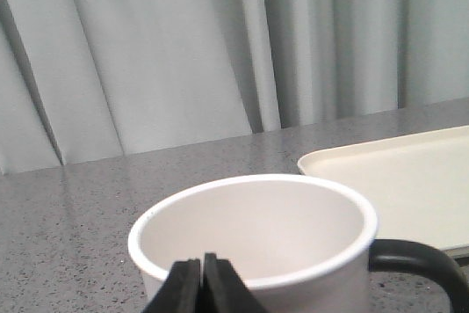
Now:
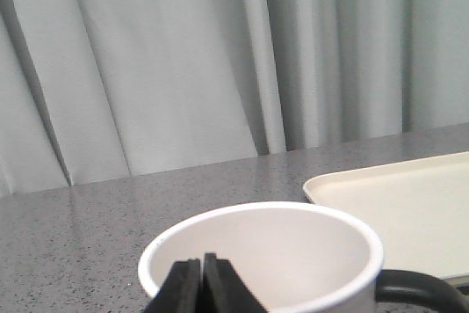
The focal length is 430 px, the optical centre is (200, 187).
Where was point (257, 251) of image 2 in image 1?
[250, 223]
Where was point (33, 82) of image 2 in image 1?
[22, 58]
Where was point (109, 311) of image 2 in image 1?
[102, 288]
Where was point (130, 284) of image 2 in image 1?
[123, 261]
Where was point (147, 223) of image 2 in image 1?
[141, 201]
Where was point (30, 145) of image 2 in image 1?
[20, 124]
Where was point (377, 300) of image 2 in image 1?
[370, 269]
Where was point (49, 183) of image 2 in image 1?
[41, 163]
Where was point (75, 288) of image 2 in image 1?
[67, 266]
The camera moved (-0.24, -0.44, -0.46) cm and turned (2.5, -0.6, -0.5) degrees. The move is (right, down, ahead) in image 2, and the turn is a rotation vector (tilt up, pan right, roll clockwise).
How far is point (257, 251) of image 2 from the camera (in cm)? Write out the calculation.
Same point in image 1: (250, 223)
Lens distortion: small
Without the rotation = (250, 223) rotated by (-2.5, 0.6, 0.5) degrees = (254, 242)
Disparity in y = 242 − 251 = -9 px, too small to triangulate
Depth ≈ 21.4 cm
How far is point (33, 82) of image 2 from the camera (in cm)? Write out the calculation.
Same point in image 1: (22, 58)
Lens distortion: small
Without the rotation = (22, 58) rotated by (-2.5, 0.6, 0.5) degrees = (30, 77)
Disparity in y = 77 − 82 = -5 px, too small to triangulate
Depth ≈ 59.6 cm
